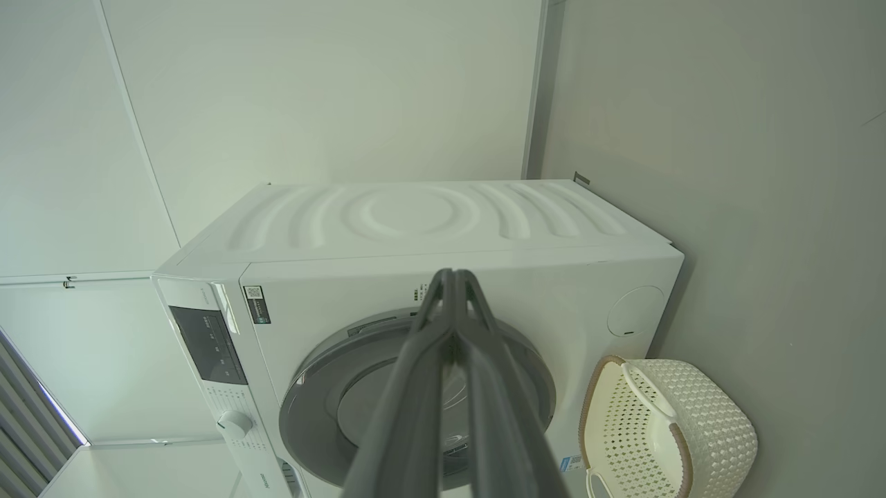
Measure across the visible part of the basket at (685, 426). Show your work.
Real span ≈ 27.6 cm
Opposite edges: (579, 426), (752, 426)
Span in pixels = 752 - 579 = 173 px
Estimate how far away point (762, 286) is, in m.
0.43
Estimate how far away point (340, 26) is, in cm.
85.0
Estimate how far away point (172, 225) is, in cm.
96.0
